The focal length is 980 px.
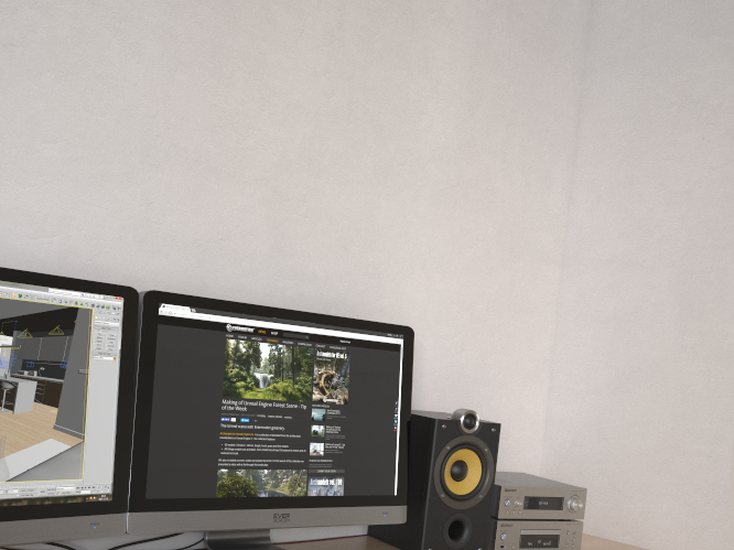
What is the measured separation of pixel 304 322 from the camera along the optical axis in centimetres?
211

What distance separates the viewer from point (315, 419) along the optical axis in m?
2.11

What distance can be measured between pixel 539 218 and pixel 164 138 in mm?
1331

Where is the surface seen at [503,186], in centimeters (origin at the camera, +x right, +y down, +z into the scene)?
(39, -25, 282)

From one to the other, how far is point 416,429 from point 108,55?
1086 millimetres

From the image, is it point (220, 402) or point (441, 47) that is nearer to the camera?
point (220, 402)

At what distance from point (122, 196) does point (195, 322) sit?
0.28 metres

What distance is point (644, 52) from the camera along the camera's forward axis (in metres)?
2.95

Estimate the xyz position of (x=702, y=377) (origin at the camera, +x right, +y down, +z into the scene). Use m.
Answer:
(0.93, 0.28, 2.68)

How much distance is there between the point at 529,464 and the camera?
296 centimetres

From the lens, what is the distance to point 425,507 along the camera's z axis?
225 centimetres

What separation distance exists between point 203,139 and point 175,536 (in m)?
0.84

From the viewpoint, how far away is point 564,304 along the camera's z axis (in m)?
3.02

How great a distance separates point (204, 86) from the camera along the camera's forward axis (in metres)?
2.07

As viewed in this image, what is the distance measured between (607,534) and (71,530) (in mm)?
1672

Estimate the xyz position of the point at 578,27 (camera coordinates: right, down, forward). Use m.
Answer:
(0.65, -0.77, 3.06)

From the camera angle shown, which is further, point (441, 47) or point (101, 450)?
point (441, 47)

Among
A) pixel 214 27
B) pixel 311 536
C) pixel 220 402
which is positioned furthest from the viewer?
pixel 311 536

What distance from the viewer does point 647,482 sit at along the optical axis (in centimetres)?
274

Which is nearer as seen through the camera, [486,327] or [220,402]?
[220,402]

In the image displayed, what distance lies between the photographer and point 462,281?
2.70 meters

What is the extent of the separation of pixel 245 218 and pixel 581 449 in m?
1.35

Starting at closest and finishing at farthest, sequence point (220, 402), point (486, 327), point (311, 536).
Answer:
point (220, 402), point (311, 536), point (486, 327)
